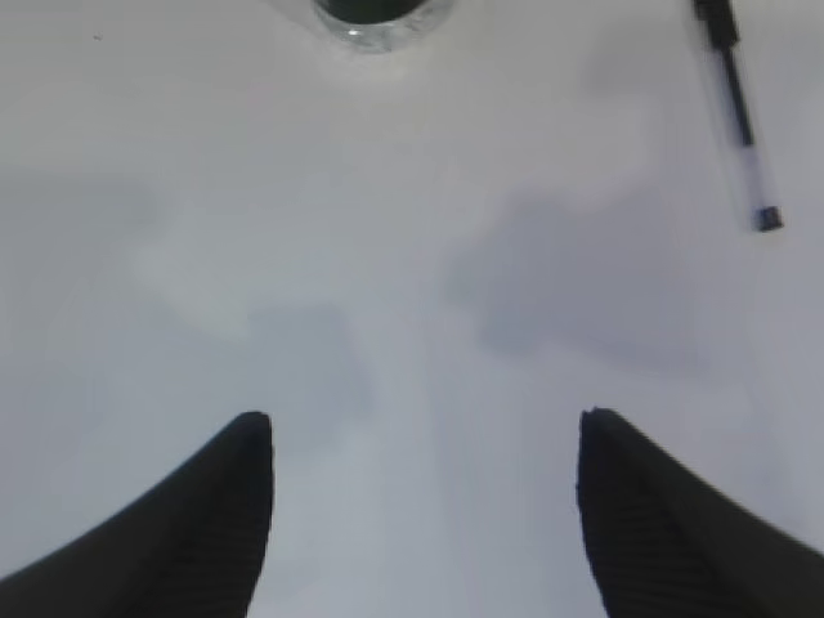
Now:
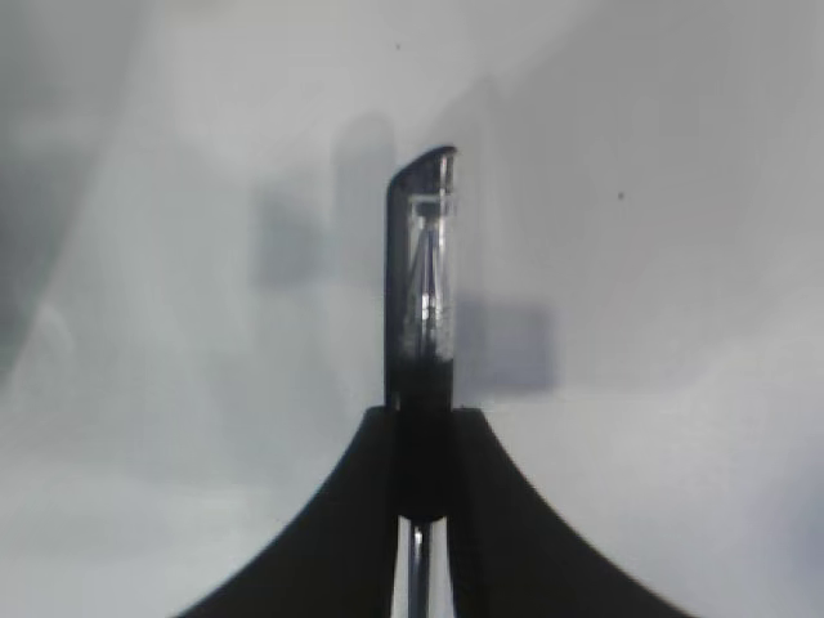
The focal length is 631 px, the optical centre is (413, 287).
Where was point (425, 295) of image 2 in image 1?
out of view
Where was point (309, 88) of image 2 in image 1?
out of view
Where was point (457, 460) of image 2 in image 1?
on the gripper
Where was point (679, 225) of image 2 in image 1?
out of view
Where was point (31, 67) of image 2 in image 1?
out of view
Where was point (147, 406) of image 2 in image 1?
[509, 26]
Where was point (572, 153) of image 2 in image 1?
out of view
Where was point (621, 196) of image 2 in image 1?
out of view
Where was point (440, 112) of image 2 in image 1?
out of view
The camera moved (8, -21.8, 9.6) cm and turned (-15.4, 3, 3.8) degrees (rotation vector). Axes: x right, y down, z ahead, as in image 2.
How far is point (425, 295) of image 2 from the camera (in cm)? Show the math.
Match in image 1: out of view, so can't triangulate
Depth ≈ 10.5 cm
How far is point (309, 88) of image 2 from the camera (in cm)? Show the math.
Match in image 1: out of view, so can't triangulate
Depth ≈ 14.0 cm
